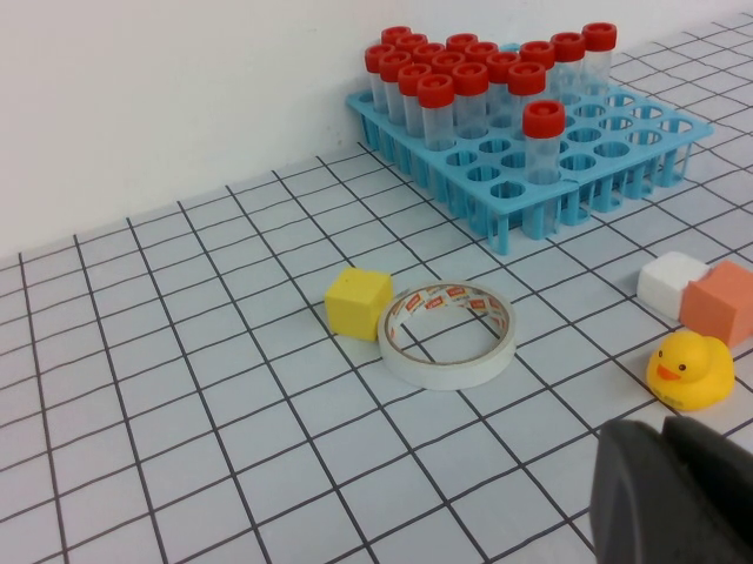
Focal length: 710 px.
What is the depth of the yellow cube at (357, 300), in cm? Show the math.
Real span ≈ 4.6 cm
Edges: (349, 335), (364, 271)
Span in pixels = √((364 − 349)² + (335 − 271)²) = 66 px
Depth = focal length × real span ÷ span in pixels = 710 × 4.6 ÷ 66 = 49.5 cm
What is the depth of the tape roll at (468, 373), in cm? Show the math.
Real span ≈ 8.8 cm
Edges: (378, 335), (513, 335)
Span in pixels = 513 − 378 = 135 px
Depth = focal length × real span ÷ span in pixels = 710 × 8.8 ÷ 135 = 46.3 cm
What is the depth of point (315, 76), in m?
0.690
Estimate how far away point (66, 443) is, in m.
0.446
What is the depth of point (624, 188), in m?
0.605
